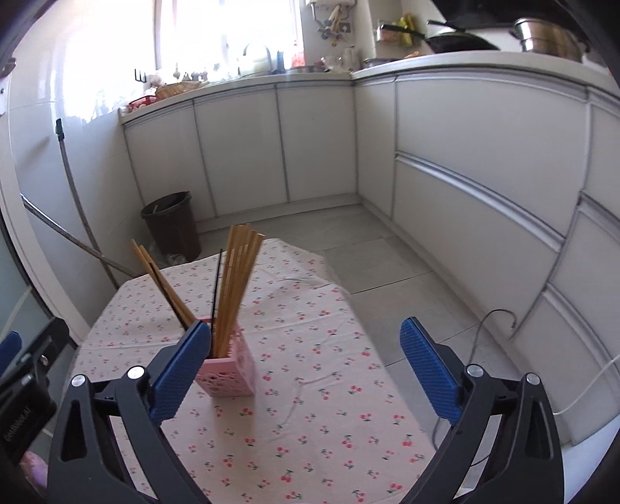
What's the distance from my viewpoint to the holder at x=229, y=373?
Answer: 9.9 in.
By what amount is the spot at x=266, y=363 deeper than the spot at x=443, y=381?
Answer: 10.6 in.
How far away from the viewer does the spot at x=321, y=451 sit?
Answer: 8.6 in.
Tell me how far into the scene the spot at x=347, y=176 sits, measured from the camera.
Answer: 50.4 in.
